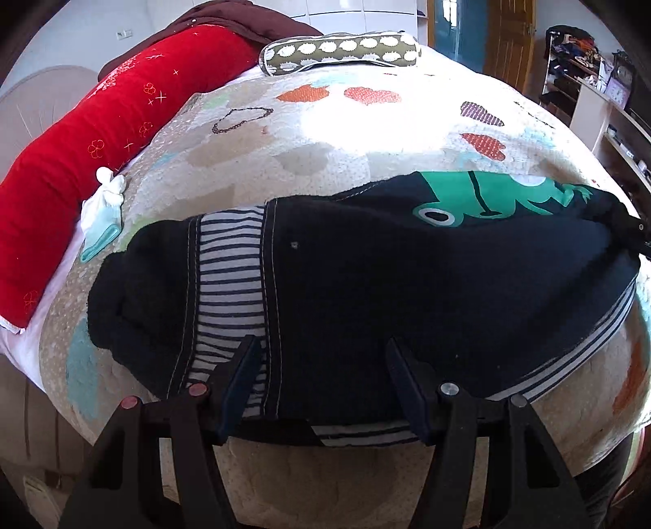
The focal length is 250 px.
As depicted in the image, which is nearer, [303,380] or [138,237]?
[303,380]

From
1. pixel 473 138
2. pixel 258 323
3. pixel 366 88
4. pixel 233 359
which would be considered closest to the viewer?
pixel 233 359

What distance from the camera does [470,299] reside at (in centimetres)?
11.0

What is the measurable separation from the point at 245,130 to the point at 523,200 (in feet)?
1.094

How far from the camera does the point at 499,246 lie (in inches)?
4.82

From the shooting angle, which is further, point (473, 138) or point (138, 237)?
point (473, 138)

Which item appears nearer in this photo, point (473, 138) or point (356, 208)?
point (356, 208)

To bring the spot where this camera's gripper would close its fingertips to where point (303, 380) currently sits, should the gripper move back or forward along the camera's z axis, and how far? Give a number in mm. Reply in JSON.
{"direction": "back", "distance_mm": 28}

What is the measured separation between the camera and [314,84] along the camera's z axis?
0.369 meters

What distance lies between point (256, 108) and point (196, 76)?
0.293 metres

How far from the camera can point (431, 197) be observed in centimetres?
15.4

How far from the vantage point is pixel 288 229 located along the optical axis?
137 millimetres

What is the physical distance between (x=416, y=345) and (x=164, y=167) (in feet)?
1.150

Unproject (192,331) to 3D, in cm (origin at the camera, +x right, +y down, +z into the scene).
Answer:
(-6.8, 3.0, 11.6)

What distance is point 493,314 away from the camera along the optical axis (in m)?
0.106

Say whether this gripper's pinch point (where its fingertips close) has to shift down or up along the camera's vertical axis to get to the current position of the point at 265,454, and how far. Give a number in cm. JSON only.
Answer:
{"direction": "down", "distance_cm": 6.0}

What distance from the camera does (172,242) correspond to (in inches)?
5.23

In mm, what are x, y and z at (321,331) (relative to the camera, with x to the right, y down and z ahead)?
(-1, 26, 113)

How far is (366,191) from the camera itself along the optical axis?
0.164 metres

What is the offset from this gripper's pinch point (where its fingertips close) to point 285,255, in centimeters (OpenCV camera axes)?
(-2.0, -4.5, 0.1)

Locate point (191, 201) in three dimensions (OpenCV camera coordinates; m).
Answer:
(-0.132, -0.072, 0.218)

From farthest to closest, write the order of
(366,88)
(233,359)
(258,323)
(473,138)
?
(366,88), (473,138), (258,323), (233,359)

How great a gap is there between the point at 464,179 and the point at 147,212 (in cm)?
31.1

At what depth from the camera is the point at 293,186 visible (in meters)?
0.203

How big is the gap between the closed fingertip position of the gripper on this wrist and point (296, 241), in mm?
54

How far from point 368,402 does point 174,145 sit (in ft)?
1.428

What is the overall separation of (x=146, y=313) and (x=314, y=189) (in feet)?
0.502
